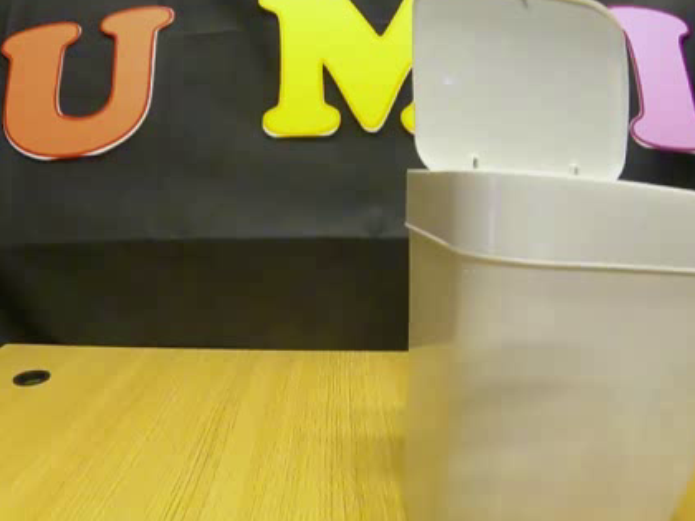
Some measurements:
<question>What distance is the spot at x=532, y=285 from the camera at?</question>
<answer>approx. 0.214 m</answer>
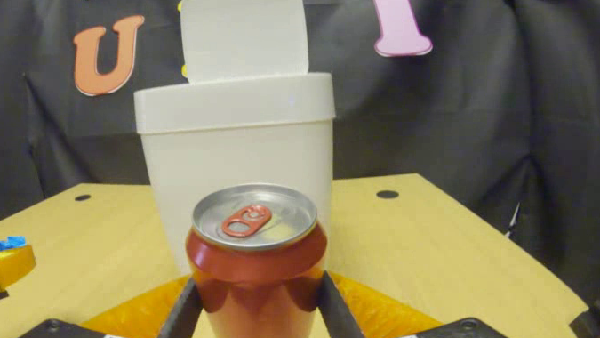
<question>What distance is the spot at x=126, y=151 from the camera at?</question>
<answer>approx. 0.789 m</answer>
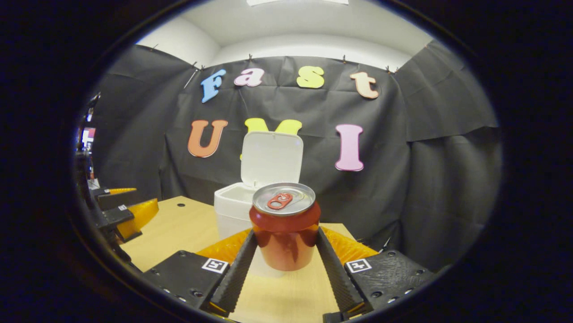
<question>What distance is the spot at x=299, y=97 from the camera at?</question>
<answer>approx. 0.830 m</answer>
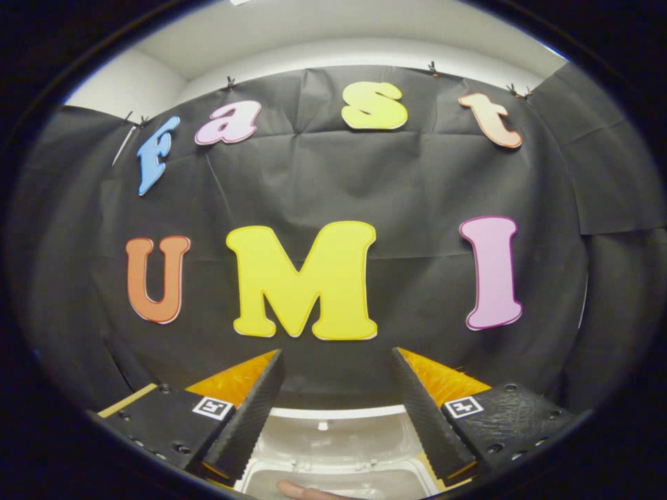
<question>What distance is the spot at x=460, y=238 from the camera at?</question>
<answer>approx. 0.452 m</answer>
